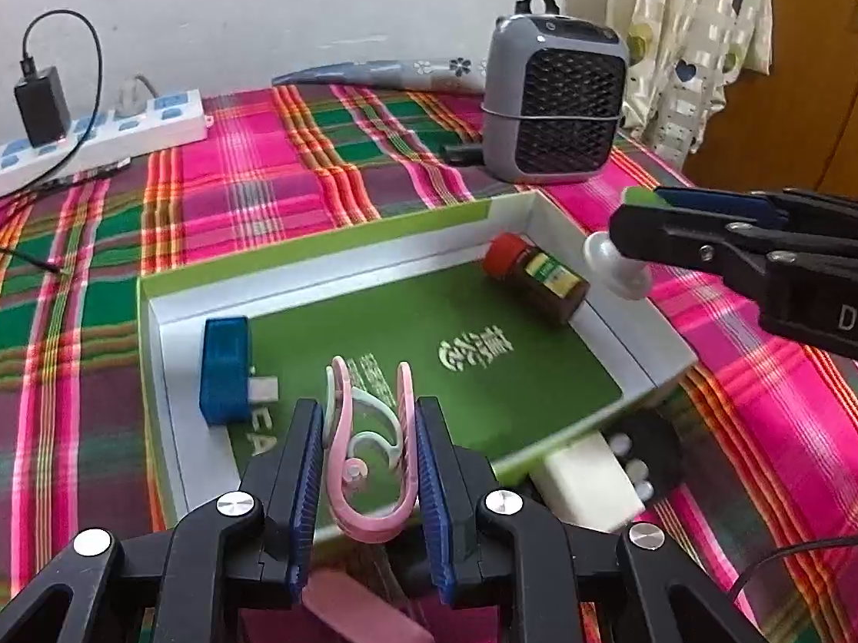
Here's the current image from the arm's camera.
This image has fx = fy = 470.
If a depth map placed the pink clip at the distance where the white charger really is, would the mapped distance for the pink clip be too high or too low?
Too high.

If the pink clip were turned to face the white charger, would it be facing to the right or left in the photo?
Right.

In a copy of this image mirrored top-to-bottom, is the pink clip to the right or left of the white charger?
Left.

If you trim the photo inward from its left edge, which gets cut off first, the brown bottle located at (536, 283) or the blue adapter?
The blue adapter.

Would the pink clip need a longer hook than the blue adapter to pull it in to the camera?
No.

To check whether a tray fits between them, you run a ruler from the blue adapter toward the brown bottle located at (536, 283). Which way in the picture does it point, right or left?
Right.

